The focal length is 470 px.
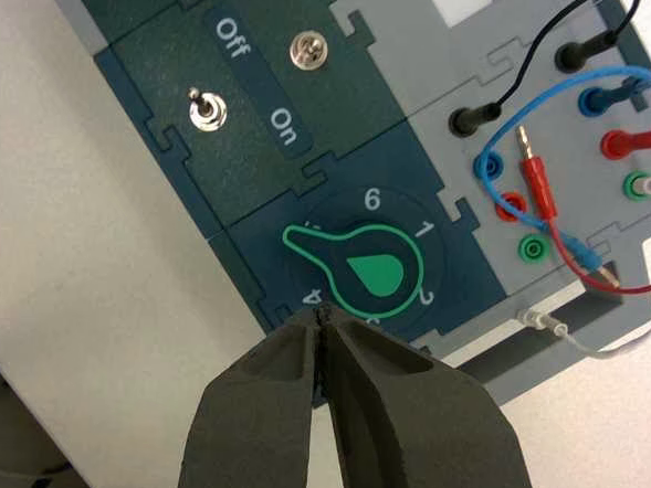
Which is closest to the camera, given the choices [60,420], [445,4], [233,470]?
[233,470]

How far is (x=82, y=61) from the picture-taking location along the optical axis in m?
0.287

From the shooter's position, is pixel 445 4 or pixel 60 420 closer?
pixel 445 4

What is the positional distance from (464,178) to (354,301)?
0.080m

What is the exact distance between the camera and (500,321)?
9.45 inches

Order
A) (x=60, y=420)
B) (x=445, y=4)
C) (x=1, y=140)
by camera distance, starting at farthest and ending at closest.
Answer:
(x=60, y=420) → (x=1, y=140) → (x=445, y=4)

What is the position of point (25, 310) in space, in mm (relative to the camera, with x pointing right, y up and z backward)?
(-207, -46, -309)

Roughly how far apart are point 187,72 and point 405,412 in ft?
0.622

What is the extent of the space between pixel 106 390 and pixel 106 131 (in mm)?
178

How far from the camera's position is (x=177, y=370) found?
0.320 m

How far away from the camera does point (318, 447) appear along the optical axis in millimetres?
328

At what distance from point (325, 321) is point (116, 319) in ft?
0.790

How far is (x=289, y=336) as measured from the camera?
0.356 feet

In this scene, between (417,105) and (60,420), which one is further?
(60,420)

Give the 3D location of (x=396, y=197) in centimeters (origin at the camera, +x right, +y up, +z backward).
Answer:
(3.3, 2.3, -22.7)

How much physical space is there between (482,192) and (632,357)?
181 millimetres

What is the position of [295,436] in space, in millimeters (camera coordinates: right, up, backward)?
(-5, -29, -71)

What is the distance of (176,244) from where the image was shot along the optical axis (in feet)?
1.010

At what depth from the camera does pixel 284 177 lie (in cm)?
22.2

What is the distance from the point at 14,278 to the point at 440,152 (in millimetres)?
286

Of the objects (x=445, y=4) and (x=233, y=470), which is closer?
(x=233, y=470)

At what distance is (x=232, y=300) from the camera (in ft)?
1.033

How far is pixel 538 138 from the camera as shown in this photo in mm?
229
